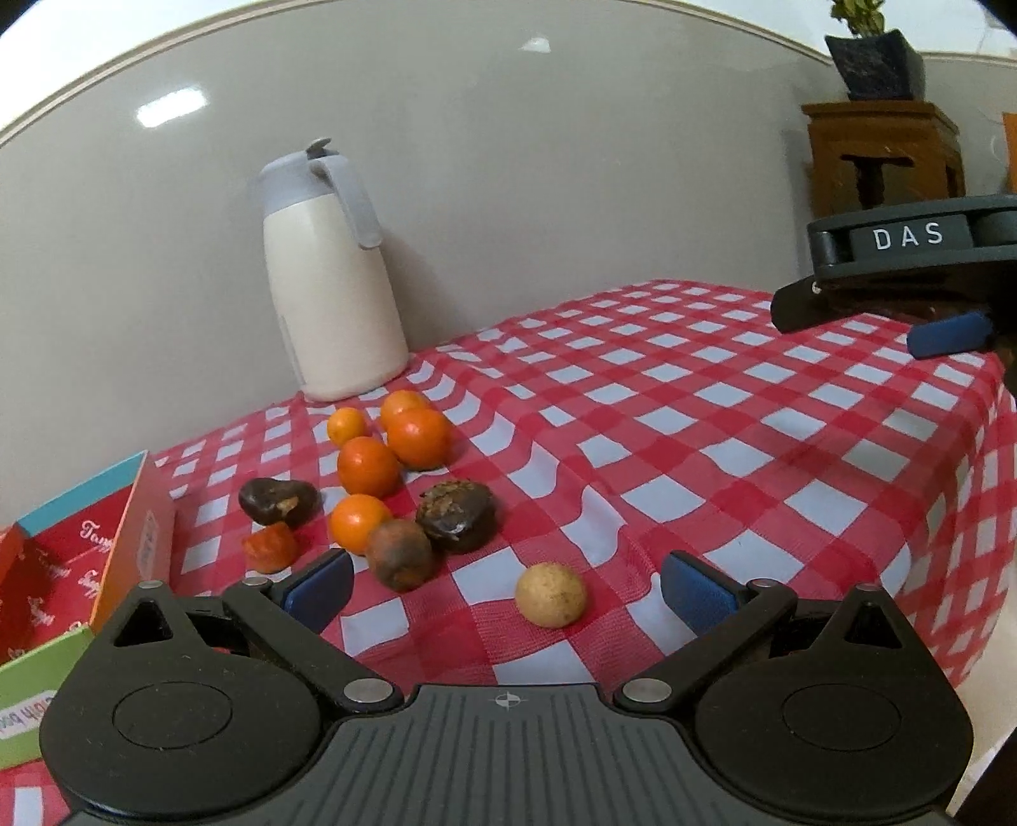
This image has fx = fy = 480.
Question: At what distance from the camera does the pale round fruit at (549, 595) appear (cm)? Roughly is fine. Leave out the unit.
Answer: 16

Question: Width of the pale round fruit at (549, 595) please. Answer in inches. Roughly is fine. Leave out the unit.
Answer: 1

